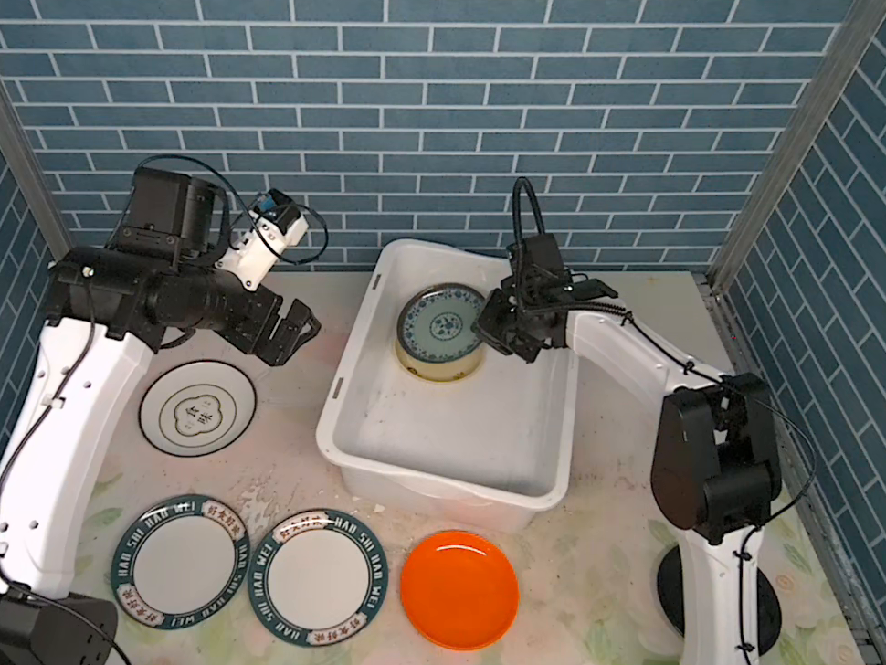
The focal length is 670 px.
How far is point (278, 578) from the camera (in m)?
0.89
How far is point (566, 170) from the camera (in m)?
1.09
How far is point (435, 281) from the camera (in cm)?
110.5
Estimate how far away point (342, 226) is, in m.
1.18
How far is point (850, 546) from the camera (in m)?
0.95
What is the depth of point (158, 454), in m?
1.00
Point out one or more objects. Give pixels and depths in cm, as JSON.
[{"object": "white plastic bin", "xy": [479, 454], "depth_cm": 100.4}, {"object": "white plate thin dark rim", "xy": [200, 406], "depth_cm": 104.8}, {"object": "orange plate", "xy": [458, 587], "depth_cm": 87.0}]
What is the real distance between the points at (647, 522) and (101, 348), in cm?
78.3
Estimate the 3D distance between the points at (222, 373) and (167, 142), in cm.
37.4
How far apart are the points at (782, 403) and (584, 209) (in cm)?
45.4
